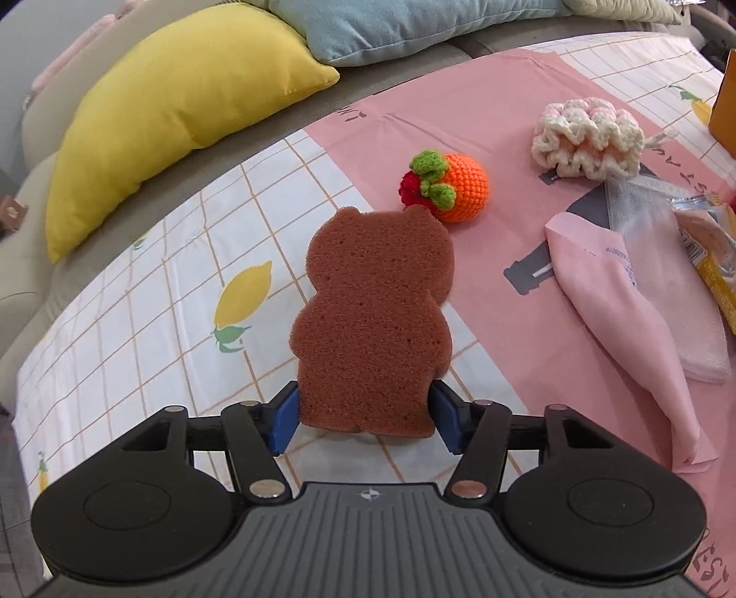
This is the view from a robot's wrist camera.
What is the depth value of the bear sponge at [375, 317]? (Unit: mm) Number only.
145
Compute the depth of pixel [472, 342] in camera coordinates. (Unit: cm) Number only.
17.0
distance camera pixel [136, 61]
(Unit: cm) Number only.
30.8
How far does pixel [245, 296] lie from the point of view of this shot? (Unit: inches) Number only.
8.6
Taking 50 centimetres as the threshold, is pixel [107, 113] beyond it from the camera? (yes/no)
No
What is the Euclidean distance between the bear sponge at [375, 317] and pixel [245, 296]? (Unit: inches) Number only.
4.5
